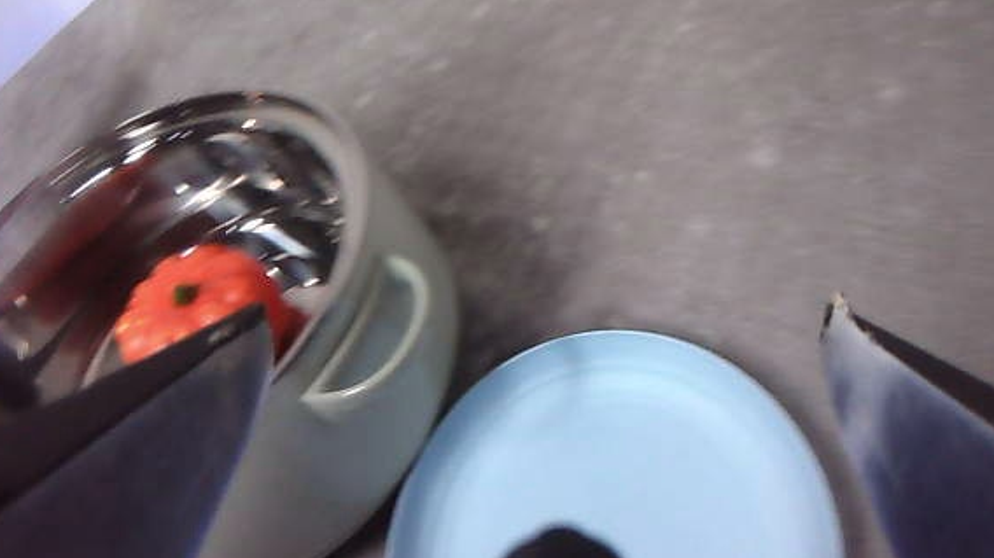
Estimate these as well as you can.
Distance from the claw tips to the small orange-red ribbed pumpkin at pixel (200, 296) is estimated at 31 cm.
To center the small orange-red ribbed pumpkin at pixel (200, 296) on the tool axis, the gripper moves 17 cm to the left and 13 cm down.
